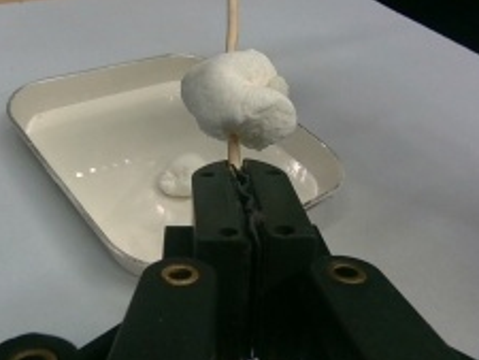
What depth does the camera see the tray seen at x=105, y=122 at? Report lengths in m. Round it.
Somewhere near 0.28 m.
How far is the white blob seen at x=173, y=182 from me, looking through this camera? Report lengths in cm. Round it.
25 cm, roughly.
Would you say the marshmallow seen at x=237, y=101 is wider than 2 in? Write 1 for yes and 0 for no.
0
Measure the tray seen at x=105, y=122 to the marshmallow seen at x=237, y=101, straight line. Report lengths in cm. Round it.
~18 cm
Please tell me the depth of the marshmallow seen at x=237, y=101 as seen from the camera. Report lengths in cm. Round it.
Roughly 12 cm.
